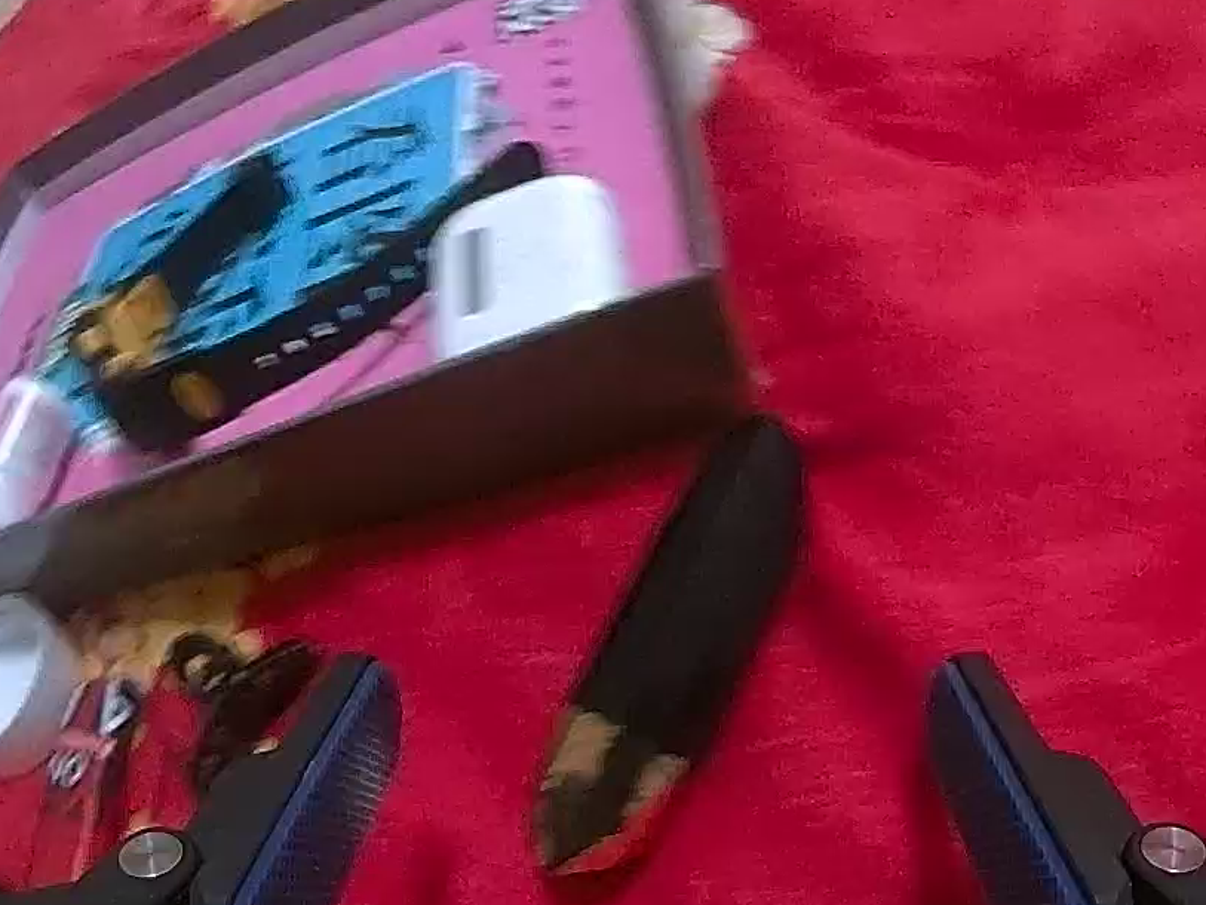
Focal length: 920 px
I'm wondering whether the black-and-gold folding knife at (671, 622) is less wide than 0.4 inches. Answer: No
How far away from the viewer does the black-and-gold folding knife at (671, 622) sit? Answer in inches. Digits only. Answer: 5.8
